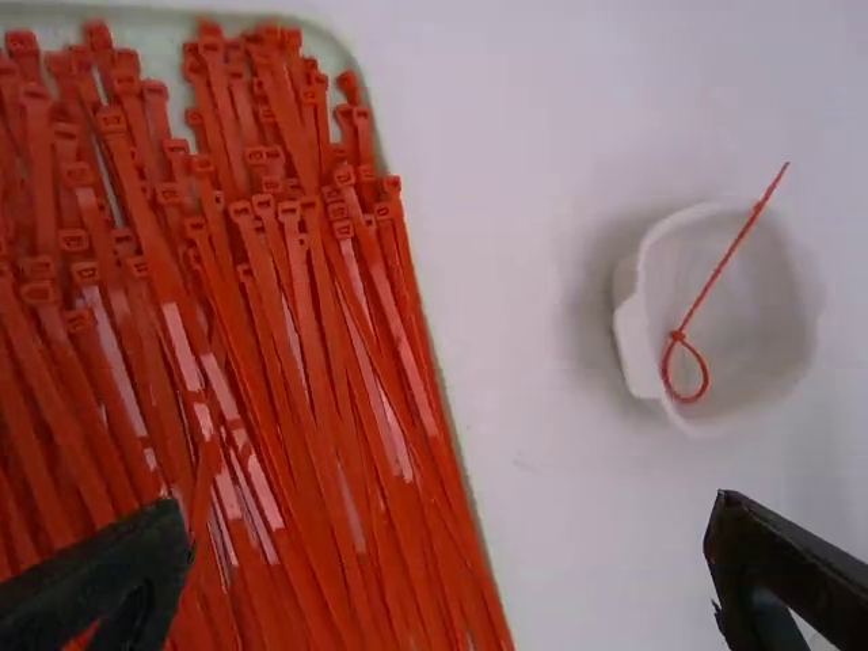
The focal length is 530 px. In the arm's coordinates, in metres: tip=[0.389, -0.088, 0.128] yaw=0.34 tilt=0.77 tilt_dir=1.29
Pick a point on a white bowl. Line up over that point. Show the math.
White bowl: pixel (638, 326)
Going straight down, the gripper lands at: (276, 457)
Offset right in the image ≈ 0.193 m
Offset up in the image ≈ 0.066 m
Image right, in the arm's axes = (cos(yaw), sin(yaw)) = (cos(0.34), sin(0.34)) = (0.943, 0.333)
Image up, in the arm's axes = (-sin(yaw), cos(yaw)) = (-0.333, 0.943)
Move = offset right × image right + offset up × image up = 0.193 × (0.943, 0.333) + 0.066 × (-0.333, 0.943) = (0.160, 0.127) m
New position = tip + move = (0.389, -0.088) + (0.160, 0.127) = (0.549, 0.039) m
Distance to move = √(0.160² + 0.127²) = 0.204 m
Already lined up (within 0.02 m)? 0.204 ≥ 0.02, so no
